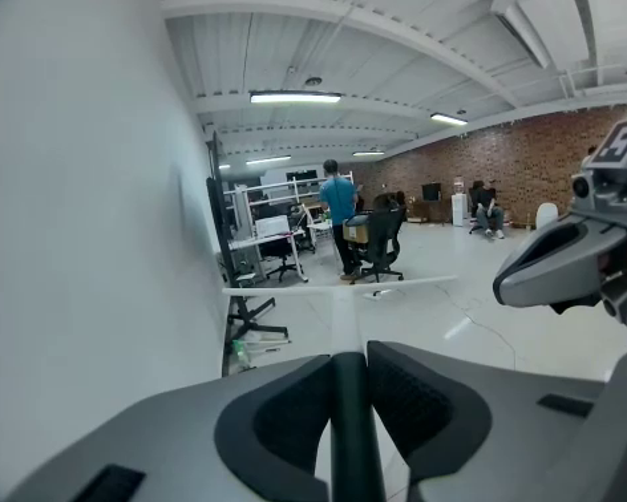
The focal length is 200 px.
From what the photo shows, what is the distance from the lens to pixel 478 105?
9.759 ft

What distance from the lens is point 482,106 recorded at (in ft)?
9.768

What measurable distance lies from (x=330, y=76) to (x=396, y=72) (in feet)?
3.398

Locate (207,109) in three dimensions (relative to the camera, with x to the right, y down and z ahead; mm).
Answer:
(-1586, -2006, 2433)

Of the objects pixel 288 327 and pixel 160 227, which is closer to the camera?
pixel 160 227

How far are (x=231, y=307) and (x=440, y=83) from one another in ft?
16.091

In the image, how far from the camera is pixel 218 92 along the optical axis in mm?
2307

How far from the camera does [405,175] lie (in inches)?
236.09

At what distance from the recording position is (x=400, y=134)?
16.183ft

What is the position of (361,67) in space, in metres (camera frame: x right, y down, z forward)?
(0.590, -2.614, 2.172)

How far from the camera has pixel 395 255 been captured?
2.245 metres

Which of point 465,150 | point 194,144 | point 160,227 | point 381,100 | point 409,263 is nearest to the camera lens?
point 160,227

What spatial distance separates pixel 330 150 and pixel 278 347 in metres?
5.226

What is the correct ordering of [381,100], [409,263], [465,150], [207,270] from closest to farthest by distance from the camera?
[207,270] < [409,263] < [381,100] < [465,150]

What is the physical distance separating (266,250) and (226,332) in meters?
1.693

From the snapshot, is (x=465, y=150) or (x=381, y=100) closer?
(x=381, y=100)

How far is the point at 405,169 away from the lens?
19.480 ft

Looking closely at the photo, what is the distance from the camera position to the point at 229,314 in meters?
2.275

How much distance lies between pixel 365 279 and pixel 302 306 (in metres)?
0.931

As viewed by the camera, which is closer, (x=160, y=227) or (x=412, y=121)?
(x=160, y=227)

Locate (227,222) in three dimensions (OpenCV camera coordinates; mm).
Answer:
(-579, -189, 1324)

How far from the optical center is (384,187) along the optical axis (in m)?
6.675

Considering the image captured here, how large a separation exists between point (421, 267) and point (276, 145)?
467.1 cm
